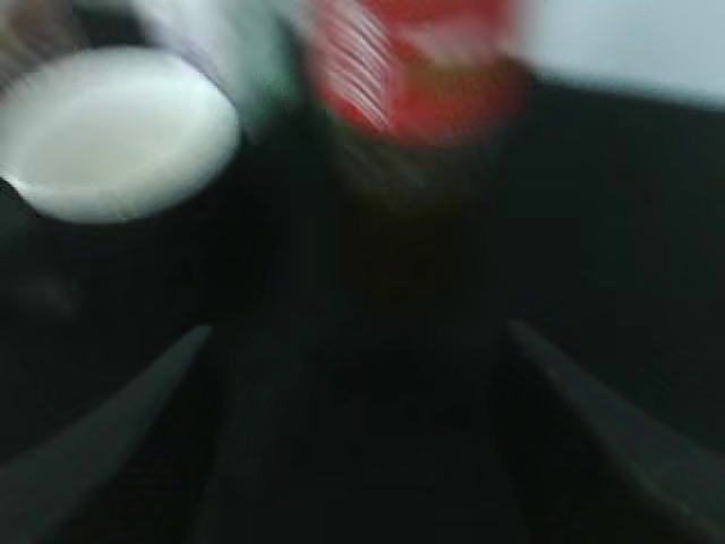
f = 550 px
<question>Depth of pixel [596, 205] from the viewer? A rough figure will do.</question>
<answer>34 cm</answer>
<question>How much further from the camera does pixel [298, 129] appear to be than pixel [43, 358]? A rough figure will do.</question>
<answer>10 cm</answer>
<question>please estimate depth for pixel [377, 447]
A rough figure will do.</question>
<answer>26 cm</answer>
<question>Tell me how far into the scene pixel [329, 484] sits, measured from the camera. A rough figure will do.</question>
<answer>26 cm</answer>
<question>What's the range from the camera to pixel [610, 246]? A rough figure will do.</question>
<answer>32 cm</answer>
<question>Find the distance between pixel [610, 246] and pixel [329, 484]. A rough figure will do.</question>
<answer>20 cm</answer>
